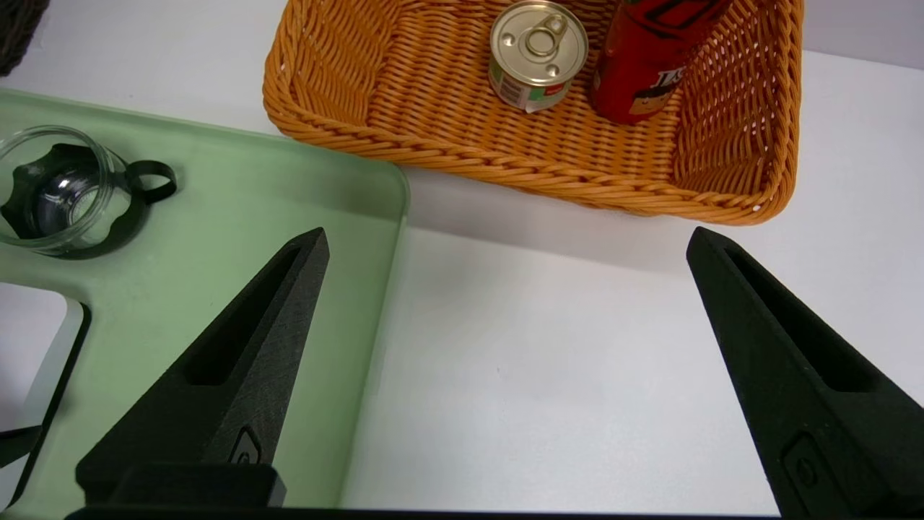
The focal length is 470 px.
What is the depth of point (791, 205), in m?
0.345
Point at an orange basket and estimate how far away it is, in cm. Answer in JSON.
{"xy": [380, 94], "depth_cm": 34.0}
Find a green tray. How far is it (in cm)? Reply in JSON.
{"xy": [268, 186], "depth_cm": 33.1}
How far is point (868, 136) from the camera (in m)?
0.363
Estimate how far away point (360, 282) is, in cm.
31.5
